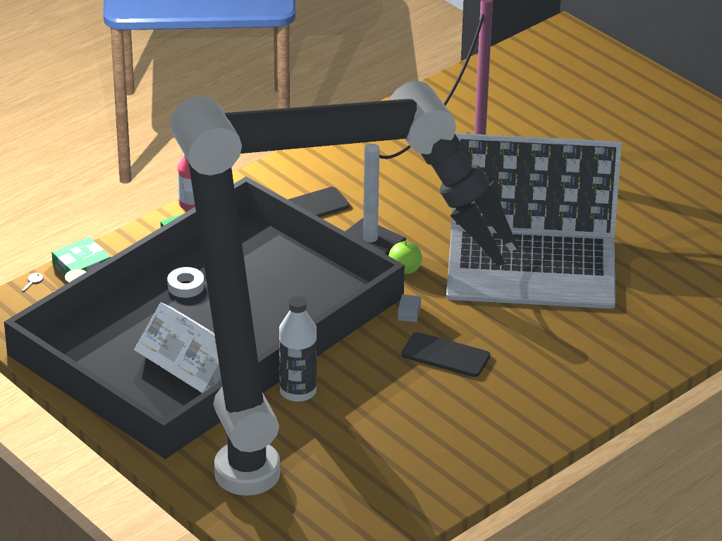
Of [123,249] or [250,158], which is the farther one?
[250,158]

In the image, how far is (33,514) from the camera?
12.665 feet

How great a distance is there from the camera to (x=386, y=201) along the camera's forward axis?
4676 millimetres

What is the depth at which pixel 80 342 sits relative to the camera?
432.3 cm

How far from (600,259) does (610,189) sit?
0.13 metres

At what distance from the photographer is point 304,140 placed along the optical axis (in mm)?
3712

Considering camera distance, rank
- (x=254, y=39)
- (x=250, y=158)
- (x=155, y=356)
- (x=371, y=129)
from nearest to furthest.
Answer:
(x=371, y=129) < (x=155, y=356) < (x=250, y=158) < (x=254, y=39)

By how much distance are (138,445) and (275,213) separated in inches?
25.50

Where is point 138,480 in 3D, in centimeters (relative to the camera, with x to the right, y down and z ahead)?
(-36.9, 34.8, 405.7)

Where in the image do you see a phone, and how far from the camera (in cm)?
(445, 354), 430.1 cm

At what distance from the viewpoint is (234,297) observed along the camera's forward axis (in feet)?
12.41

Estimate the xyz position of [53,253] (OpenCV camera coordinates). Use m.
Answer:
(-0.565, -0.030, 4.486)

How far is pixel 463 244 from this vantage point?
4548 mm

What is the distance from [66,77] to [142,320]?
6.366 feet

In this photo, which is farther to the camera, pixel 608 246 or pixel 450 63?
pixel 450 63

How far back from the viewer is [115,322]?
14.332ft

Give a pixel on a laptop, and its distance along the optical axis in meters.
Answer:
(544,223), 4.571 meters

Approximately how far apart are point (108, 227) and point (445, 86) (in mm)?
1066

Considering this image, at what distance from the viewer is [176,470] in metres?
4.07
